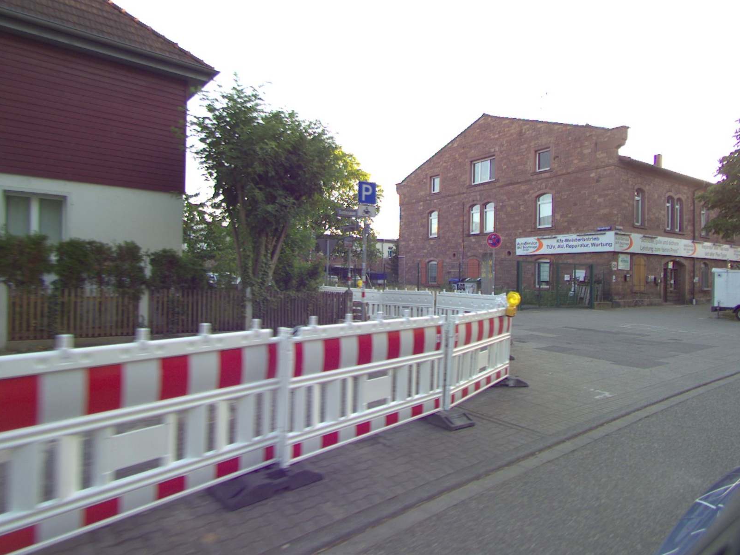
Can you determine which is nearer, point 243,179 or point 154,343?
point 154,343

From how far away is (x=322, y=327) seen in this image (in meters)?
11.3

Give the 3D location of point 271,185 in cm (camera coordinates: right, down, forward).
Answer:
(-219, -195, 1002)

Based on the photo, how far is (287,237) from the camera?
1328 cm

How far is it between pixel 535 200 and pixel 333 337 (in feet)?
77.2

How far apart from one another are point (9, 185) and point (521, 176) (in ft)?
89.1

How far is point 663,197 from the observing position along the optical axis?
27.9 meters

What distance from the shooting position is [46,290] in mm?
8904

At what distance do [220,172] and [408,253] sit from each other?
30.0 m

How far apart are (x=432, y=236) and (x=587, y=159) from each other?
12.7 m

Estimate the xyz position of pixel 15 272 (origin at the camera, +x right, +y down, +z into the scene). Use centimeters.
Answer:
(-596, -8, 738)

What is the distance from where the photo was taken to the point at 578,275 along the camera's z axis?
76.2 feet

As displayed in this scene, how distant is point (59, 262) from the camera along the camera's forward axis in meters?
7.83

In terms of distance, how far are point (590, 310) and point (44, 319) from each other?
20.5 m

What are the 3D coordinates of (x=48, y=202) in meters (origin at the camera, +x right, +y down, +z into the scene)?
(-6.81, -1.53, 9.31)

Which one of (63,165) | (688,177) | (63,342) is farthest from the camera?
(688,177)

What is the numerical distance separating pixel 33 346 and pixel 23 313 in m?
0.58

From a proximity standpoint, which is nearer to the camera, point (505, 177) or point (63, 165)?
point (63, 165)

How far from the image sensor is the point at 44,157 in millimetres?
8833

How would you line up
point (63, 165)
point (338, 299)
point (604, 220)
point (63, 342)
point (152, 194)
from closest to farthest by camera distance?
point (63, 342) → point (63, 165) → point (152, 194) → point (338, 299) → point (604, 220)

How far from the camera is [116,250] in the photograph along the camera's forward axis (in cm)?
854

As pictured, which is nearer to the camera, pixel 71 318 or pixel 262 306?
pixel 71 318

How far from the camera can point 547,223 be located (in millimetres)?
28384
